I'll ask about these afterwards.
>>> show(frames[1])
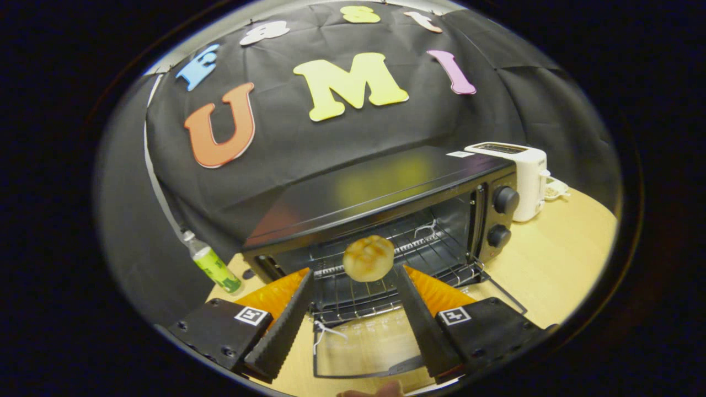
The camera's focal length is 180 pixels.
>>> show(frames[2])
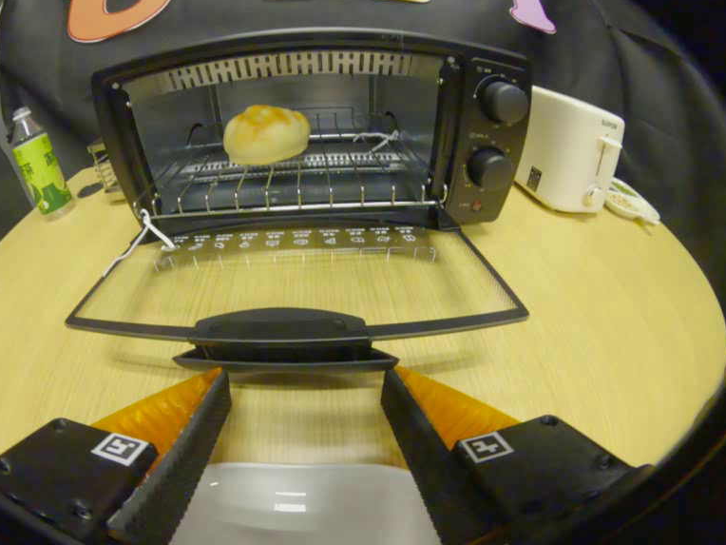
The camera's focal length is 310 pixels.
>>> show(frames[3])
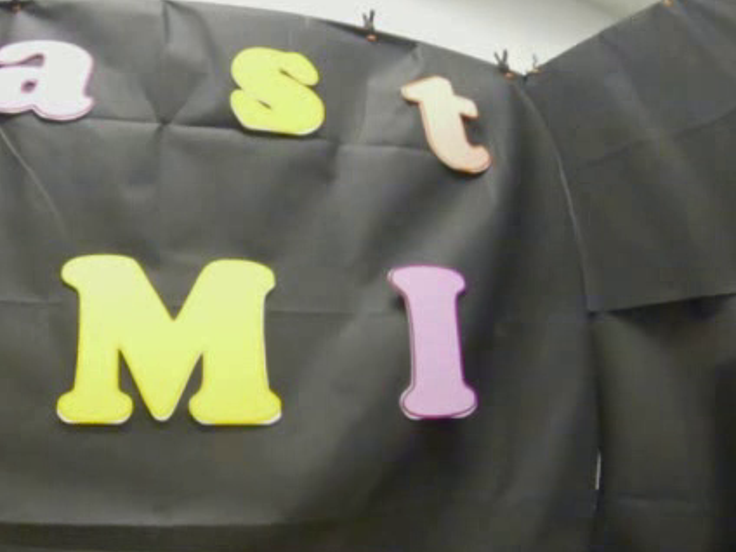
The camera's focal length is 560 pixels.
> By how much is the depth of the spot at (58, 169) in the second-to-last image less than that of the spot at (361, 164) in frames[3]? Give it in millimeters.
824mm
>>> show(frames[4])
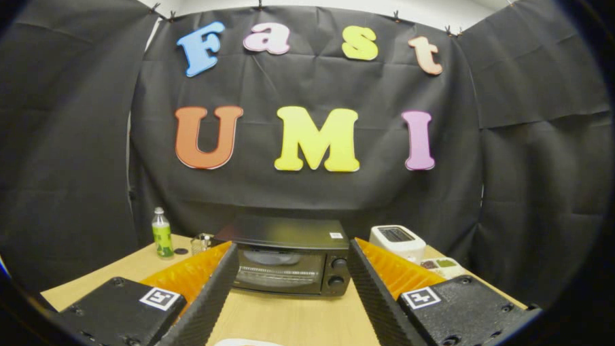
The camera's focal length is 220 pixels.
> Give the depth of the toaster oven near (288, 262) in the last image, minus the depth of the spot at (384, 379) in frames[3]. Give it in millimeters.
-449mm
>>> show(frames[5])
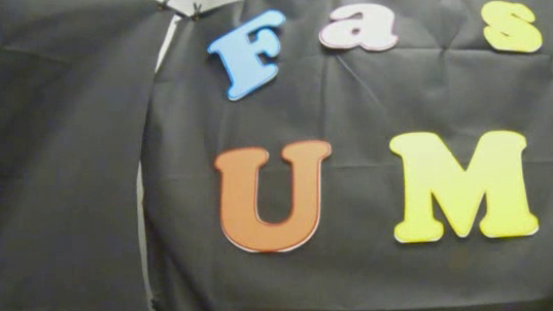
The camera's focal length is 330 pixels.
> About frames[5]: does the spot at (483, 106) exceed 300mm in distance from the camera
yep
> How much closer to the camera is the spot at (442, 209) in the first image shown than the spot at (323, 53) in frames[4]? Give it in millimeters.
594mm
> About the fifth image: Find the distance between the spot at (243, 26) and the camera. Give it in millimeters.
1079mm
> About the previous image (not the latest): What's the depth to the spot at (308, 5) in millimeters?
845mm
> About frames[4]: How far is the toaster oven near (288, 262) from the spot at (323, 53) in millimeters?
959mm
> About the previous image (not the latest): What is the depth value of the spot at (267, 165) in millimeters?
845mm
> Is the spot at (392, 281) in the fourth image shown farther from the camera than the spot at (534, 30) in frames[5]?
nope
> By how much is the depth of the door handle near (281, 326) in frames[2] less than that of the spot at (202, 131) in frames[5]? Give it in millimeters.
838mm
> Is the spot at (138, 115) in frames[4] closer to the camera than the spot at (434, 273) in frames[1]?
nope
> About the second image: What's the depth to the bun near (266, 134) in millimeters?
192mm
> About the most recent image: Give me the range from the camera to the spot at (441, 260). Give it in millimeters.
601mm
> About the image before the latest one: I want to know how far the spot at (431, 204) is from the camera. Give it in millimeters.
888mm
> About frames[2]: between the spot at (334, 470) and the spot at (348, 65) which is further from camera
the spot at (348, 65)
